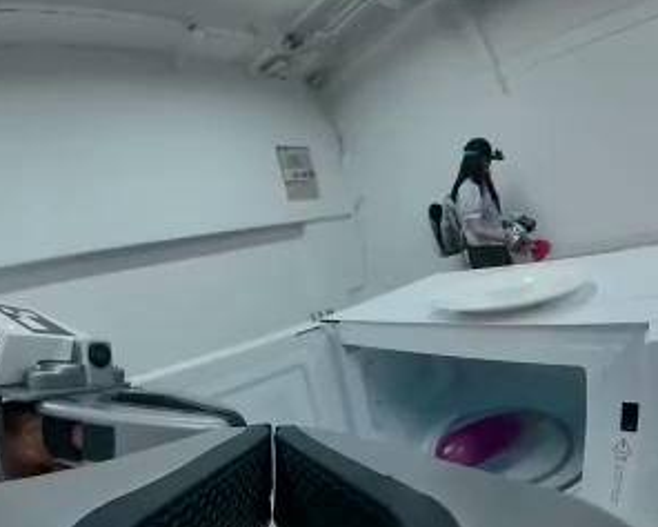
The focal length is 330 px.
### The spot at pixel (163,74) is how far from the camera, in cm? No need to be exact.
233

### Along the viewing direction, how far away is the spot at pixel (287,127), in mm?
3173

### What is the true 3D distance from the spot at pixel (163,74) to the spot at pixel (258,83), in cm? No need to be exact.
97

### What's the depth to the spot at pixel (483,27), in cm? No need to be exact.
244

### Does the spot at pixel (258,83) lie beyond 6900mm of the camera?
no

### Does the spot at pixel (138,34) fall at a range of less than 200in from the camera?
yes

